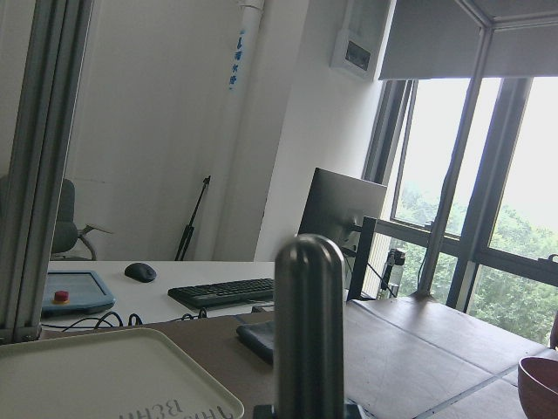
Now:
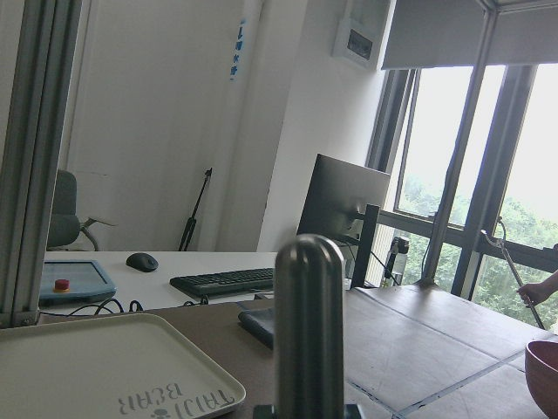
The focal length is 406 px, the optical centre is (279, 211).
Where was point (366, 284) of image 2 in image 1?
[363, 295]
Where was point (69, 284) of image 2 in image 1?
[68, 295]
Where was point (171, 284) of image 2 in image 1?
[169, 295]
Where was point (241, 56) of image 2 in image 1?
[240, 65]
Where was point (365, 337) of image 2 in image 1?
[362, 351]
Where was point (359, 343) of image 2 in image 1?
[355, 357]
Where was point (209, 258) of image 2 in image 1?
[207, 268]
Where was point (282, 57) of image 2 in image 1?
[280, 67]
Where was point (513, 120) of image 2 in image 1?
[508, 132]
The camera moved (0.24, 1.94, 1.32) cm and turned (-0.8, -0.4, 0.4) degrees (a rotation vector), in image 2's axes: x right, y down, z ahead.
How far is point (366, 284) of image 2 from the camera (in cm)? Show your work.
Match in image 1: (363, 295)
Lens distortion: small
With the camera's turn undone = (363, 295) rotated by (0.8, 0.4, -0.4) degrees = (366, 289)
Disparity in y = 289 - 284 = 5 px, too small to triangulate
Estimated depth ≈ 136.6 cm
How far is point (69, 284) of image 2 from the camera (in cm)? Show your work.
Match in image 1: (68, 295)
Lens distortion: small
With the camera's turn undone = (68, 295) rotated by (0.8, 0.4, -0.4) degrees = (73, 290)
Disparity in y = 290 - 284 = 6 px, too small to triangulate
Estimated depth ≈ 92.6 cm
